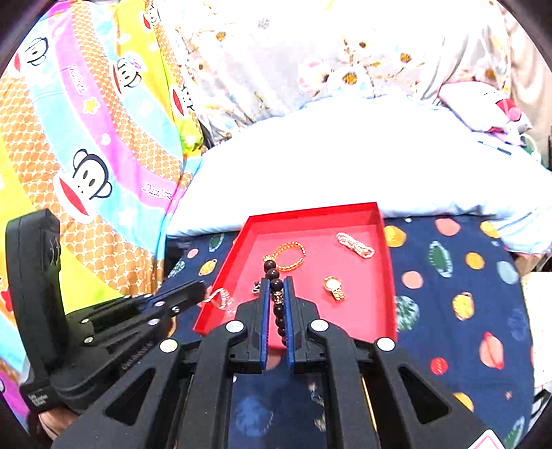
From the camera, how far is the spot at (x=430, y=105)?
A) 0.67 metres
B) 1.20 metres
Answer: A)
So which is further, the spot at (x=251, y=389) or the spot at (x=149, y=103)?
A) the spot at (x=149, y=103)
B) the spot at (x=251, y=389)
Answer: A)
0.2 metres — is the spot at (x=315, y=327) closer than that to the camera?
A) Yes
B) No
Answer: A)
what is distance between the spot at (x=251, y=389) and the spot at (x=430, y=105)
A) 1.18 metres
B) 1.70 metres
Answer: A)
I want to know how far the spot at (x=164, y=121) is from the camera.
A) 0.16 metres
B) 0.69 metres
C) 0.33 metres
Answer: B)
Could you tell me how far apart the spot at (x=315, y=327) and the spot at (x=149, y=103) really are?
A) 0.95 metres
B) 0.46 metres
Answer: A)
